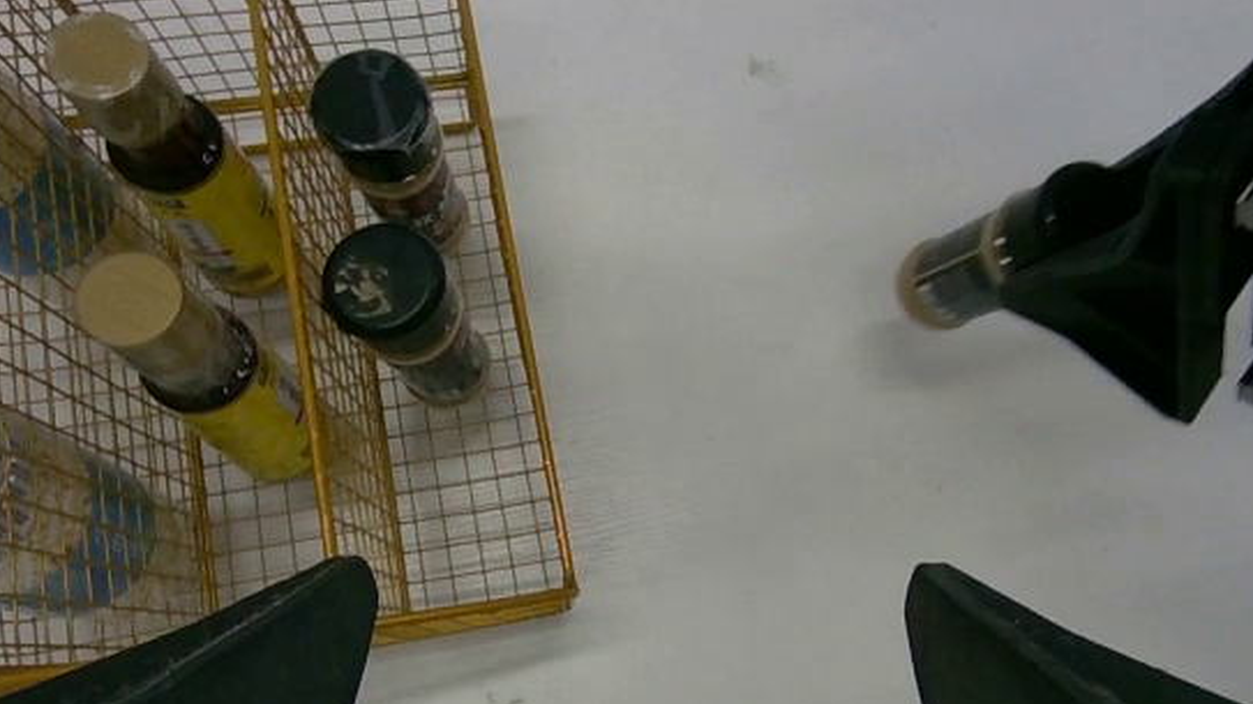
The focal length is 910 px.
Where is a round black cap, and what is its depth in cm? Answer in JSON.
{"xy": [368, 102], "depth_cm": 30.3}
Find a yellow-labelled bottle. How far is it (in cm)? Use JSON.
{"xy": [204, 365], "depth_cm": 26.5}
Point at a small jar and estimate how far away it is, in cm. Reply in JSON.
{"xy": [393, 296], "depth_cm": 29.2}
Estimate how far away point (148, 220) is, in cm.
39.5
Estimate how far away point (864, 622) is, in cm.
43.7
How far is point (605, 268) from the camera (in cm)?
45.5
